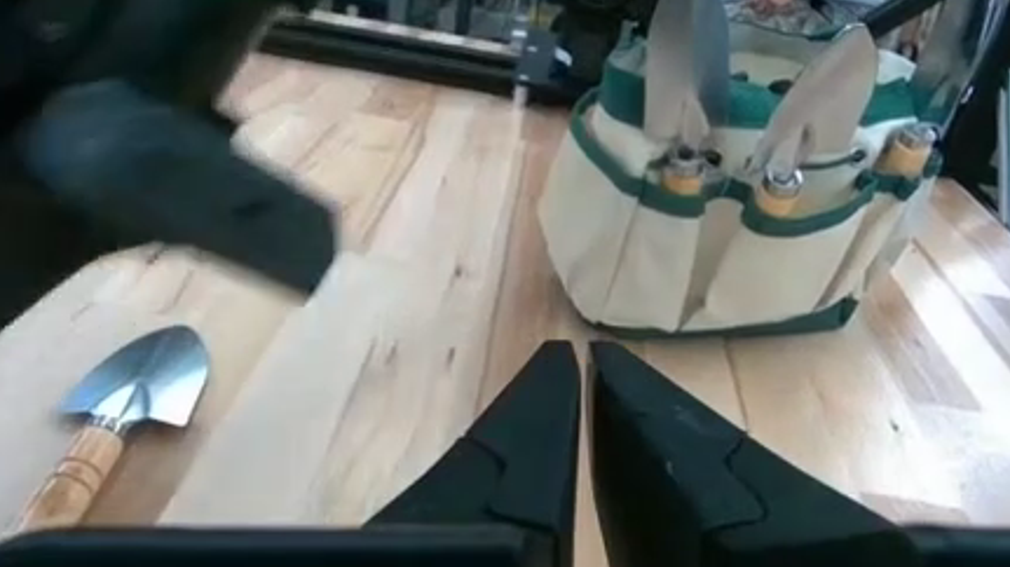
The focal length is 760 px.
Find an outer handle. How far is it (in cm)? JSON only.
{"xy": [59, 502], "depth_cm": 26.2}
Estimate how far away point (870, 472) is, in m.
0.349
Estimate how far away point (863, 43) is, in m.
0.280
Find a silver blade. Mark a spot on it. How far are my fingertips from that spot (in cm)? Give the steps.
Where the fingertips would meet: pixel (586, 382), depth ~ 11.0 cm
Silver blade: pixel (144, 385), depth ~ 32.2 cm
Ahead = object depth - fingertip depth = 32.2 - 11.0 = 21.2 cm
Right of the fingertips ~ -16.9 cm
Down from the fingertips ~ 3.9 cm
Distance = sqrt(ahead**2 + right**2 + down**2) = sqrt(21.2**2 + (-16.9)**2 + 3.9**2) = 27.4 cm
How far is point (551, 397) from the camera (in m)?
0.084
